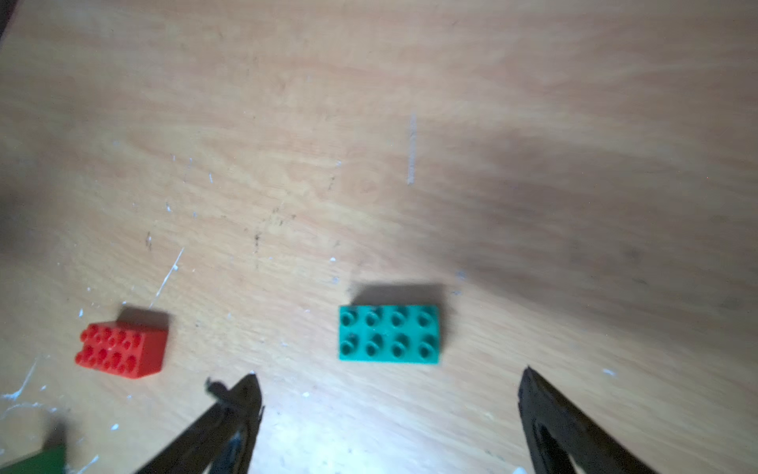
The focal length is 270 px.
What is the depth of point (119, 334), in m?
0.210
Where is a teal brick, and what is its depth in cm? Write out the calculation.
Pixel: (389, 333)
Edges: (338, 332), (441, 334)
Size in pixels = √((441 − 338)² + (334 − 332)²) = 103 px
Real size ≈ 6.3 cm
Depth = focal length × real size / size in pixels = 270 × 6.3 / 103 = 16.5 cm
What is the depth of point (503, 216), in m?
0.173
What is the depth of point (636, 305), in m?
0.148
